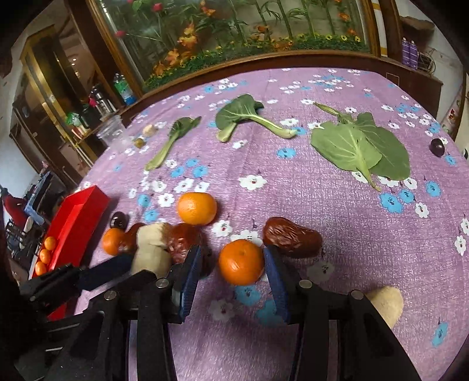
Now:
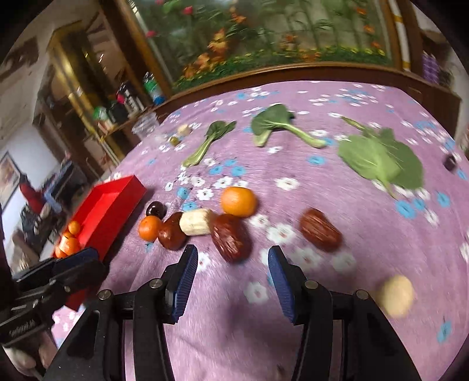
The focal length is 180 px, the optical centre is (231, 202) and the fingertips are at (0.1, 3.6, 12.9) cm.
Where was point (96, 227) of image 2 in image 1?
[64, 243]
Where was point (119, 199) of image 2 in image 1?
[83, 212]
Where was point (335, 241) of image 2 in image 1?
[309, 247]
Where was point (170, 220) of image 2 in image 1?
[130, 232]
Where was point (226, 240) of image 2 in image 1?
[182, 254]
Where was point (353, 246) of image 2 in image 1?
[330, 251]
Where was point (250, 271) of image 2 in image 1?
[212, 286]
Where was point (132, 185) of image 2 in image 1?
[94, 196]
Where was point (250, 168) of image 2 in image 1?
[213, 167]
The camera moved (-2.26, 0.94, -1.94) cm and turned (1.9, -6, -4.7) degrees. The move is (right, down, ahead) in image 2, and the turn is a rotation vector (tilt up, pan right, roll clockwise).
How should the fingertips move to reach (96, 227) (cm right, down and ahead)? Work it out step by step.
Same point in image 1: (64, 243)
Lens distortion: too large to triangulate
Estimated depth ~ 19.6 cm
Right of the camera ~ -18.7 cm
Down from the camera ~ 3.5 cm
From the fingertips = (right, down, depth) - fingertips = (-18.7, 3.5, 19.6) - (0.1, 3.6, 12.9) = (-18.8, -0.1, 6.7) cm
Would the fingertips close on that exact spot? no
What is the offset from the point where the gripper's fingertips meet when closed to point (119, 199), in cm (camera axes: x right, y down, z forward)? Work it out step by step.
Same point in image 1: (83, 212)
Lens distortion: too large to triangulate
Estimated depth ~ 23.0 cm
Right of the camera ~ -16.6 cm
Down from the camera ~ -0.3 cm
From the fingertips = (right, down, depth) - fingertips = (-16.6, -0.3, 23.0) - (0.1, 3.6, 12.9) = (-16.7, -3.9, 10.1) cm
Would the fingertips close on that exact spot? no
